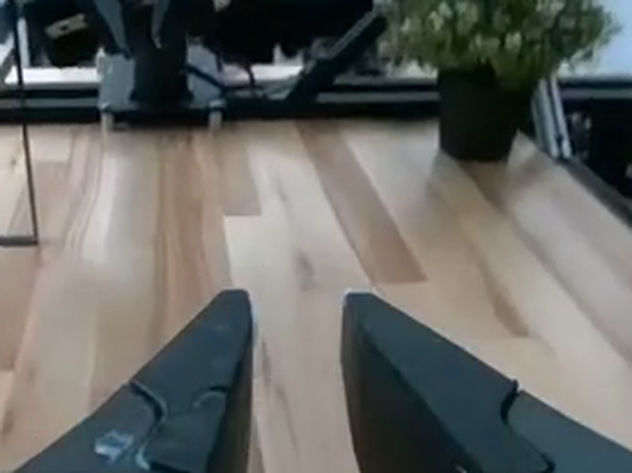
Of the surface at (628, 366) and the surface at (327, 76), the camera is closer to the surface at (628, 366).
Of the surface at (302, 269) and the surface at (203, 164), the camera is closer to the surface at (302, 269).
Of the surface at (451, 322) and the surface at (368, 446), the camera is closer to the surface at (368, 446).
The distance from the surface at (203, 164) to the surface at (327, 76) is 0.18 metres.
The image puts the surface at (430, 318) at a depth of 0.49 metres.
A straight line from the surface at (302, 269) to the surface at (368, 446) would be 0.44 metres long.
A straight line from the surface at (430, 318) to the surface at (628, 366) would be 0.12 metres long.
